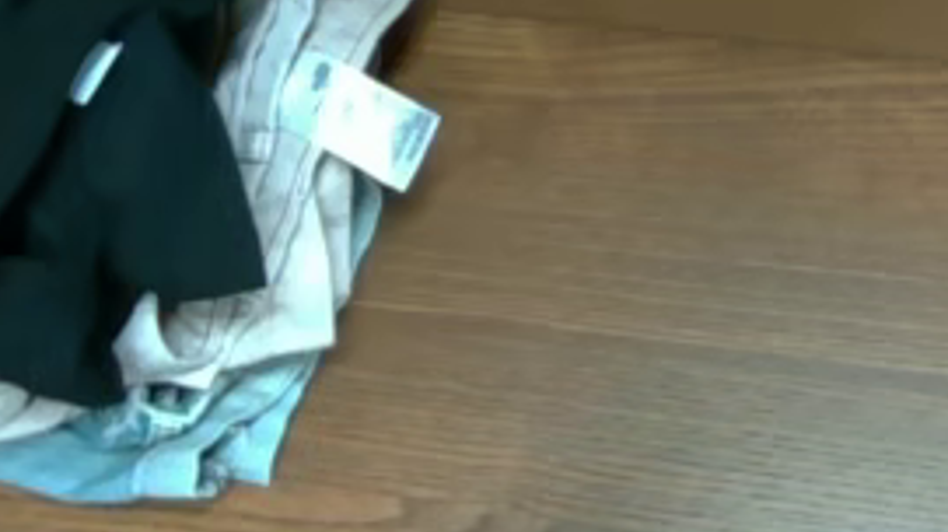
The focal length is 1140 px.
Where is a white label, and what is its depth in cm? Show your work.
Position in the image: (376, 127)
Edges: (294, 83), (422, 156)
Size in the image = sqrt((422 - 294)^2 + (156 - 83)^2) = 147 px
Actual size ≈ 6.3 cm
Depth = focal length * actual size / size in the image = 1140 * 6.3 / 147 = 48.9 cm
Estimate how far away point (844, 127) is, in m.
0.56
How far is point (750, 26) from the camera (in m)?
0.56
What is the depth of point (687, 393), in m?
0.52
